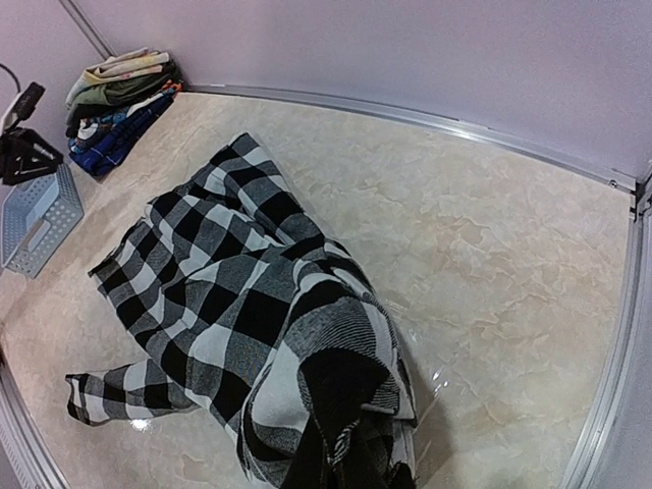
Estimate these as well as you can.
Input: Which sits closer to the camera, the spot at (395, 302) or the spot at (314, 74), in this frame?
Output: the spot at (395, 302)
Input: The spot at (228, 119) and the spot at (588, 86): which of them is farther from the lens?
Output: the spot at (228, 119)
Input: Looking at this photo, what's the depth of the spot at (257, 28)? Roughly is fine.
Output: 471 mm
Input: So which is further, the spot at (79, 46) or the spot at (563, 381)?
Output: the spot at (79, 46)
Input: how far apart the spot at (314, 74) and the spot at (228, 119)
Roughly is fine.
Output: 171 mm
